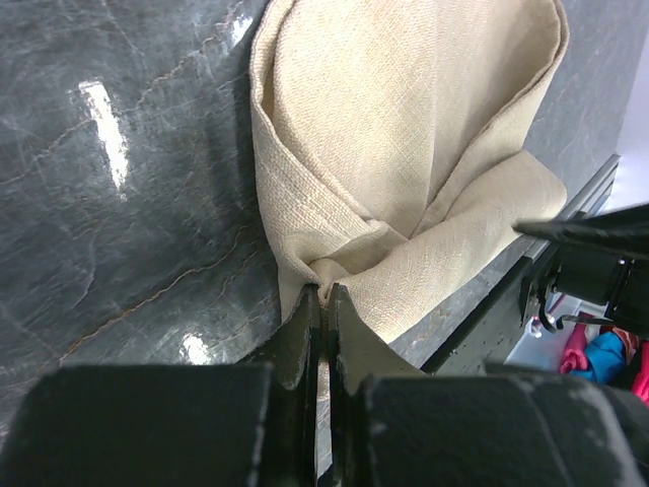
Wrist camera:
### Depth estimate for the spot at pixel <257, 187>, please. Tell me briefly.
Looks like 0.132 meters.

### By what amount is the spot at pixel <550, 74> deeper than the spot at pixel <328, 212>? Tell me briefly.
Just about 0.095 meters.

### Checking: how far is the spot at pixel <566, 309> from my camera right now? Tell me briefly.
The spot at pixel <566, 309> sits about 0.543 meters away.

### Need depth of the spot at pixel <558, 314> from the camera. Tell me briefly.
The depth is 0.523 meters.

